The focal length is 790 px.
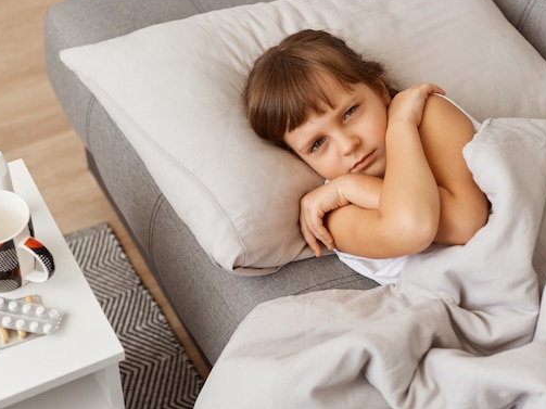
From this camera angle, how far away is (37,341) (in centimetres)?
111

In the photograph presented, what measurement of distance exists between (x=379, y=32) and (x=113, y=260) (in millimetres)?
841

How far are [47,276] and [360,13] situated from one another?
0.79 m

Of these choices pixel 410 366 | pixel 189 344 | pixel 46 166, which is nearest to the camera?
pixel 410 366

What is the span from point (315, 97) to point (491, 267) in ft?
1.24

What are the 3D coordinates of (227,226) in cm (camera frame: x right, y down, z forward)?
(-7, 3, 123)

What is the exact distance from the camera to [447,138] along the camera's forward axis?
1.25m

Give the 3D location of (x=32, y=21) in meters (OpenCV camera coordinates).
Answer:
(-0.79, -0.60, 2.57)

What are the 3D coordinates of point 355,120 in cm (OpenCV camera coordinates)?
(13, -14, 128)

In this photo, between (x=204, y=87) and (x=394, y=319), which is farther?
(x=204, y=87)

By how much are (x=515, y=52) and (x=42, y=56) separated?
151cm

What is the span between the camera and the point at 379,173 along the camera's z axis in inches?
51.8

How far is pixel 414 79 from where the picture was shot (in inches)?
57.0

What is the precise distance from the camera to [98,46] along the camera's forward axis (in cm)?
148

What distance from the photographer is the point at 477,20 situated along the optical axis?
1.54 m

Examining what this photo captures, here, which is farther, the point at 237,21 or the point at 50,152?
the point at 50,152

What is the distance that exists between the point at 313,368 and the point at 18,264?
0.45 m

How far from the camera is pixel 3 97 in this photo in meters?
2.30

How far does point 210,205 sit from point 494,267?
1.47ft

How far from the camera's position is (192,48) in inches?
56.3

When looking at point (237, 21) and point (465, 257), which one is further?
point (237, 21)

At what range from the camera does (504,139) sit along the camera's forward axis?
1.18 metres

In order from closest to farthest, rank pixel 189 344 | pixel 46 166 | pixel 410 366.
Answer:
1. pixel 410 366
2. pixel 189 344
3. pixel 46 166
